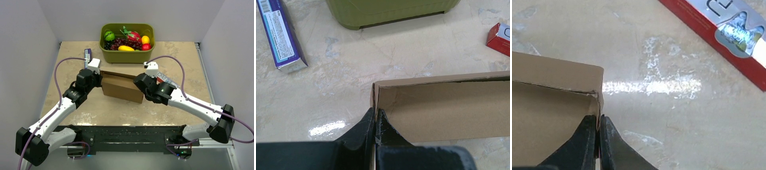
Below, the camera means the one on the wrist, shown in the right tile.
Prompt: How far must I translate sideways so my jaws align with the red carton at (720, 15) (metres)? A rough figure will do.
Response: right: 0.14

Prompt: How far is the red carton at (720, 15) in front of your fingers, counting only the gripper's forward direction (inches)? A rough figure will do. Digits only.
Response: 7

